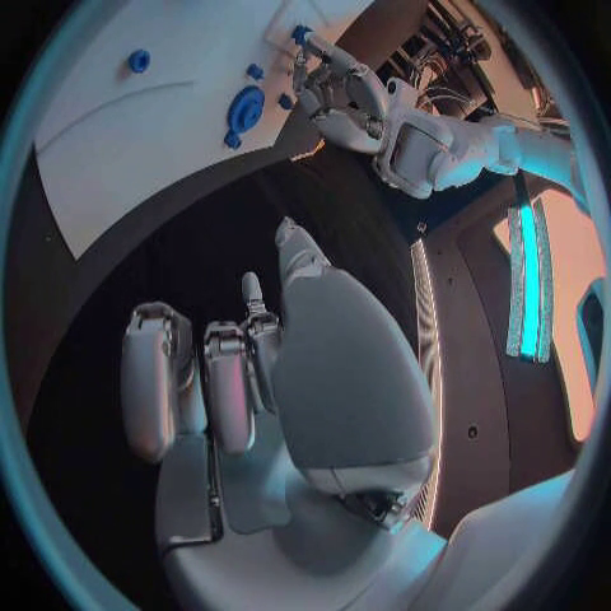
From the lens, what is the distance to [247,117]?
17.4cm

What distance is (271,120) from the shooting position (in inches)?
9.74

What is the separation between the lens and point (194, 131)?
0.139 meters
